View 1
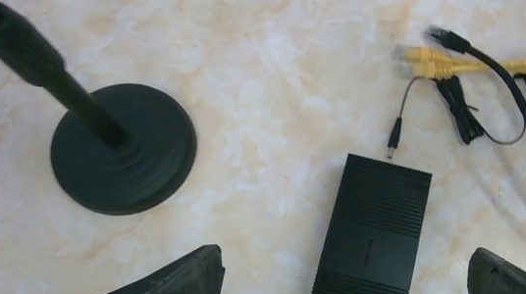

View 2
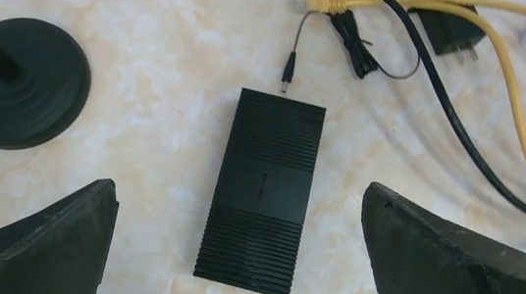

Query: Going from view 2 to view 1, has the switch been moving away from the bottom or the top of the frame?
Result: The top
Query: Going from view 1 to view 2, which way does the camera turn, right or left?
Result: Right
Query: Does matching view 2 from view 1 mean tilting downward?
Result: Yes
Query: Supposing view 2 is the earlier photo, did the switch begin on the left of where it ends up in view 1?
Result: Yes
